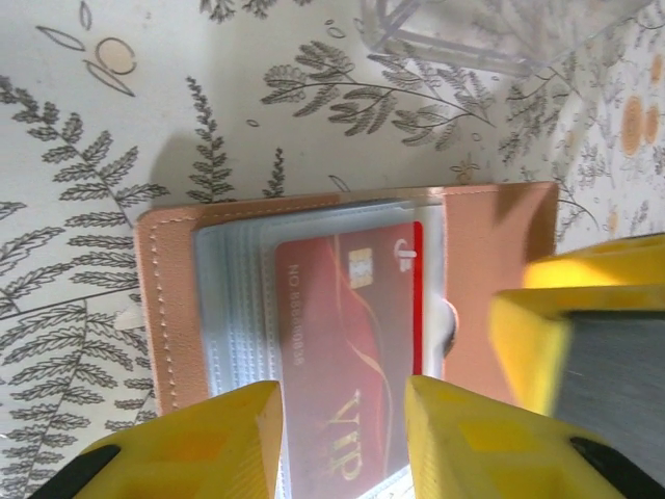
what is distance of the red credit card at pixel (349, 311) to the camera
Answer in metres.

0.117 metres

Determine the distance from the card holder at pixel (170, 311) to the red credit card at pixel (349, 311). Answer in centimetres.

4.8 centimetres

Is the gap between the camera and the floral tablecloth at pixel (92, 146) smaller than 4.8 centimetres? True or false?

False

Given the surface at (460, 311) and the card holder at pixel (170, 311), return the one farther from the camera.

The surface at (460, 311)

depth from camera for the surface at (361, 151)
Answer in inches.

5.2 inches

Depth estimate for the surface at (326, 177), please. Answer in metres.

0.124 metres

